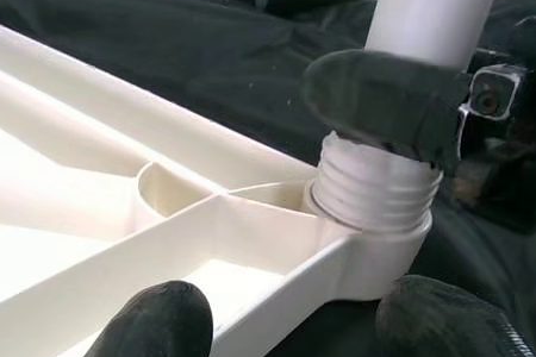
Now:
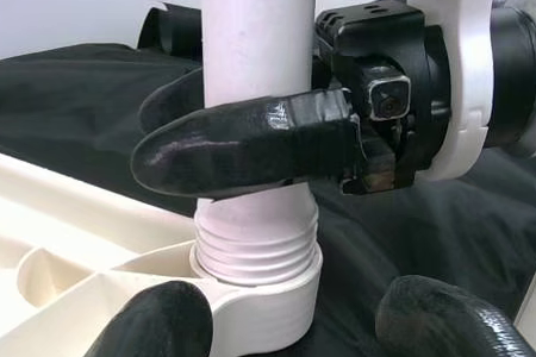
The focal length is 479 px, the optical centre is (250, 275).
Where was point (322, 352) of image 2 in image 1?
hidden
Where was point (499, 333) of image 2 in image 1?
on the gripper
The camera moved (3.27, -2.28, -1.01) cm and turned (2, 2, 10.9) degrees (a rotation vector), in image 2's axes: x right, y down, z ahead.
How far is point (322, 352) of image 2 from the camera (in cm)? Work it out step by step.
Match in image 1: hidden, so can't triangulate
Depth by eye ≈ 21.3 cm
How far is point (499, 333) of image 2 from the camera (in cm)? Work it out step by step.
Match in image 1: it moves with the camera, so can't triangulate
Depth by eye ≈ 6.8 cm
